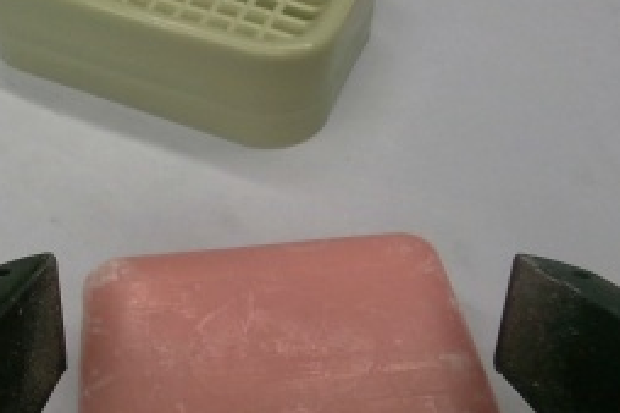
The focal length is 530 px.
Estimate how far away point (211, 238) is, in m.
0.148
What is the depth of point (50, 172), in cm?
15.9
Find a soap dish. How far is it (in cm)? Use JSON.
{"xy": [216, 47], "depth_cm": 14.3}
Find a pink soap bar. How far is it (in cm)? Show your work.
Position in the image: (289, 402)
Endpoints: (82, 402), (479, 366)
Apparent size = sqrt((479 - 82)^2 + (402 - 366)^2) = 399 px
True size: about 7.3 cm
Distance from the camera = focal length * true size / apparent size = 530 * 7.3 / 399 = 9.7 cm
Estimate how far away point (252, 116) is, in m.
0.156
